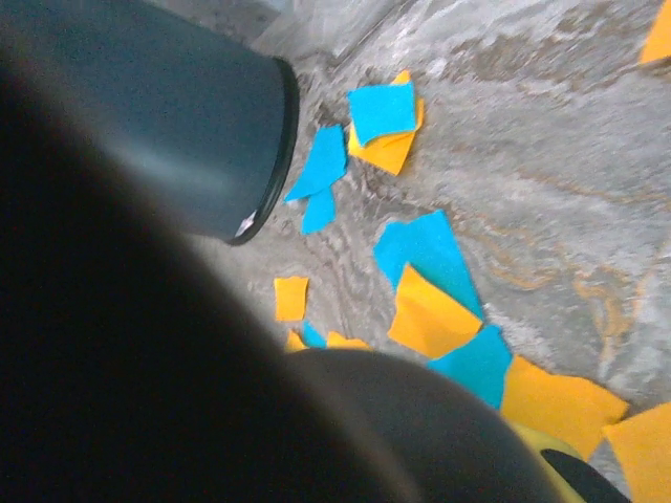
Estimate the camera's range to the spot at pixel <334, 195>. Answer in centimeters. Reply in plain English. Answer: In this image, the depth of the spot at pixel <334, 195> is roughly 34.5 cm.
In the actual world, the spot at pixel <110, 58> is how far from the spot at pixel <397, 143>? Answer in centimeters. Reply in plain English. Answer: The distance from the spot at pixel <110, 58> to the spot at pixel <397, 143> is 24.2 cm.
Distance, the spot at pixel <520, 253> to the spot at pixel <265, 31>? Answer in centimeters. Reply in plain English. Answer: The distance from the spot at pixel <520, 253> to the spot at pixel <265, 31> is 46.8 cm.
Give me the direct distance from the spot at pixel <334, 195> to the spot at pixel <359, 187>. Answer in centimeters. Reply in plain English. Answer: The spot at pixel <334, 195> and the spot at pixel <359, 187> are 3.2 cm apart.
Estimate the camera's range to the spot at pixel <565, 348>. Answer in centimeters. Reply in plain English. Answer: The photo places the spot at pixel <565, 348> at a depth of 18.1 cm.
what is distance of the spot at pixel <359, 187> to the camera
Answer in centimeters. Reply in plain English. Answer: The estimated depth of the spot at pixel <359, 187> from the camera is 31.9 cm.
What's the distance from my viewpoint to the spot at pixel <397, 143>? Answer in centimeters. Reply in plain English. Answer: Looking through the camera, the spot at pixel <397, 143> is about 28.7 cm away.
